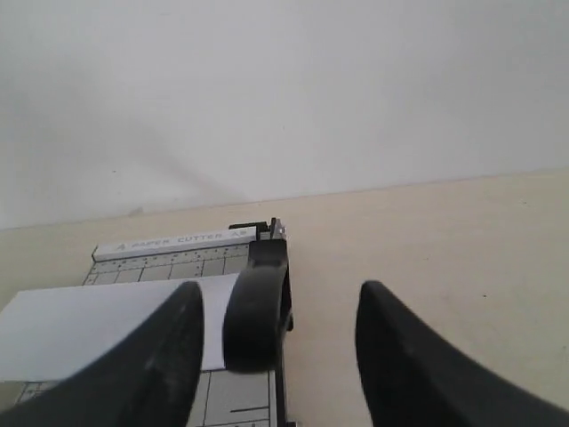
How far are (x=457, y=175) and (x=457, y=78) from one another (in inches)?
5.15

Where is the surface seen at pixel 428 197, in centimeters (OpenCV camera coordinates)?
(18.7, 0.3, 56.3)

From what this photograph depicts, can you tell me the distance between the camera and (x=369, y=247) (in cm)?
47.4

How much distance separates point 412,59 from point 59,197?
1.567 ft

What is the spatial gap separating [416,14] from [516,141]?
213 millimetres

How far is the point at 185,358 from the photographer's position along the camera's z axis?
0.098 metres

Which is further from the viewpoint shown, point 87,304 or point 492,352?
point 87,304

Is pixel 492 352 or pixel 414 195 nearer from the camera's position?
pixel 492 352

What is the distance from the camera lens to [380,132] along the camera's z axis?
0.549 m

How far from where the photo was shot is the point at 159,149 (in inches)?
21.76

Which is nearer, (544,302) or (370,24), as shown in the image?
(544,302)

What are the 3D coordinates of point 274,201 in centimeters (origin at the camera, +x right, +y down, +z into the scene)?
(-1.2, 0.9, 59.8)

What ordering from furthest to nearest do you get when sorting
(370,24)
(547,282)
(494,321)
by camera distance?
(370,24) → (547,282) → (494,321)

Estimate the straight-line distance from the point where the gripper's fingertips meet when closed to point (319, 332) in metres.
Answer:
0.266

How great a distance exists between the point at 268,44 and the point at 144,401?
467mm

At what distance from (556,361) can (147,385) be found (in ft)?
1.120

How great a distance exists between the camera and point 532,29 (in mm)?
492

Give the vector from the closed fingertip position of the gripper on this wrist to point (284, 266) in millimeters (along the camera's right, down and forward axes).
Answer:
(1, -2, 63)

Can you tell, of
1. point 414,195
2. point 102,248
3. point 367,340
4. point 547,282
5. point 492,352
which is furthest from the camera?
point 414,195

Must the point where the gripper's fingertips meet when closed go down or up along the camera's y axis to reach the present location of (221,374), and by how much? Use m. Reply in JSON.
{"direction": "down", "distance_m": 0.088}

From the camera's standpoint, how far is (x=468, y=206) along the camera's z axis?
529 millimetres

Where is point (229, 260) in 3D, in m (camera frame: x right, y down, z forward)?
(-0.051, 0.062, 0.415)

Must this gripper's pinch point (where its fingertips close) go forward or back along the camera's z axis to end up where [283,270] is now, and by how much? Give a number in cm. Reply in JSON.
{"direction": "forward", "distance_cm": 4.9}

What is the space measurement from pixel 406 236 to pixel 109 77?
38.2cm

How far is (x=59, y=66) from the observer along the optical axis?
49.9cm

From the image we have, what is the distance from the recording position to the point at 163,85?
0.513m

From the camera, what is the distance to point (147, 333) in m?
0.088
